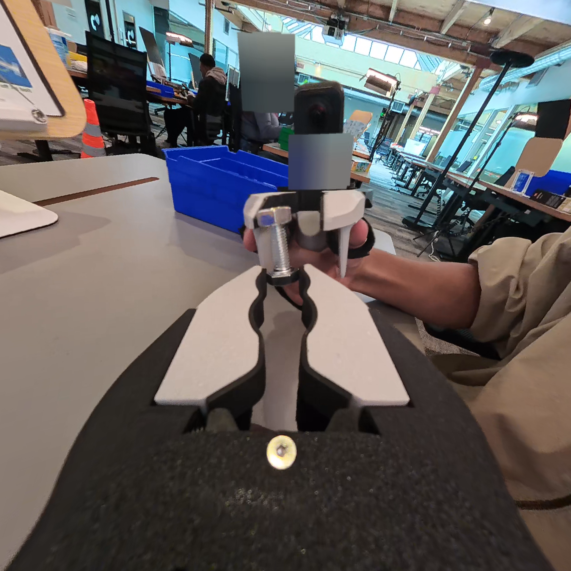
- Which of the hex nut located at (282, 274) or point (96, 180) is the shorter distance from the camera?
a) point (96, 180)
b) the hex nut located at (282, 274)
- b
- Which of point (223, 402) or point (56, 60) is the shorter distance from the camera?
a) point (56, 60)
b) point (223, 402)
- b
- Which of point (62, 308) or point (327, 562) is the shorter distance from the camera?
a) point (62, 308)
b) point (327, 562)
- b
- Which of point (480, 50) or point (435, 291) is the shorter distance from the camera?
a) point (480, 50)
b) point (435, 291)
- b
